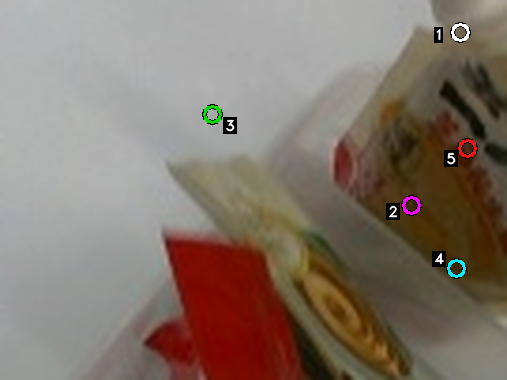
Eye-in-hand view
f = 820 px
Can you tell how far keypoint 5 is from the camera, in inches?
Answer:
9.7 inches.
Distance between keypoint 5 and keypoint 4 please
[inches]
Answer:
1.6 inches.
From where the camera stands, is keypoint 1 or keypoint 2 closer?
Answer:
Keypoint 1.
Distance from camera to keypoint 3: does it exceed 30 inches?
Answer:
No.
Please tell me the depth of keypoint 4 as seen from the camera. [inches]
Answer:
10.4 inches.
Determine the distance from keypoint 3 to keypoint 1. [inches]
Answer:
6.1 inches.
